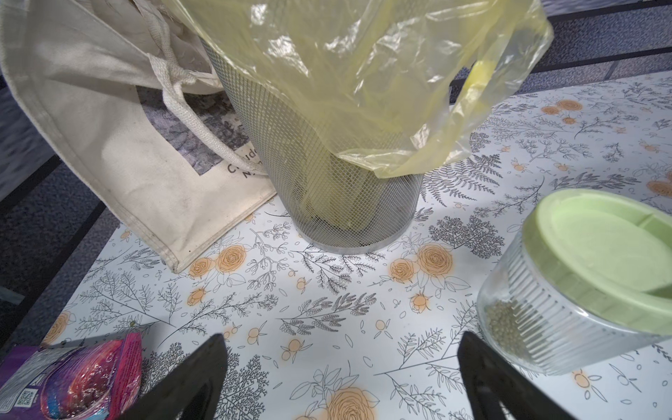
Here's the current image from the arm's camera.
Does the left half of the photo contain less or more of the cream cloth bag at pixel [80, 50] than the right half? more
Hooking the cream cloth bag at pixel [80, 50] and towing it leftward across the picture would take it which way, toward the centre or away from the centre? away from the centre
